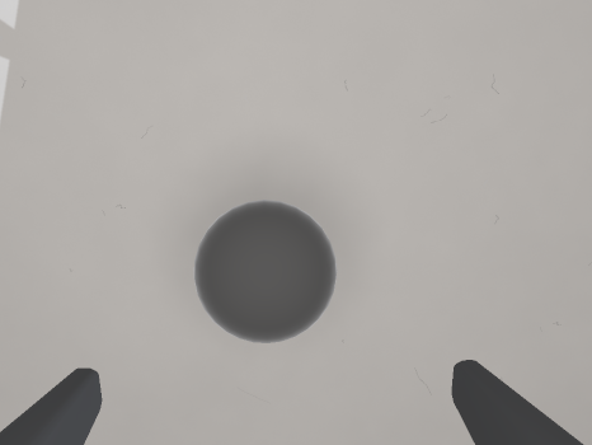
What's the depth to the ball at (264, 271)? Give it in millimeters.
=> Approximately 195 millimeters.
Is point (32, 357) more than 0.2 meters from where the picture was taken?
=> Yes.
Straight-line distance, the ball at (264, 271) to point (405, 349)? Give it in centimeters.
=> Roughly 12.5 centimeters in a straight line.
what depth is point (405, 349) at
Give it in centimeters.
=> Maybe 28.0 centimeters.
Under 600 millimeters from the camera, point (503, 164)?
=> Yes.
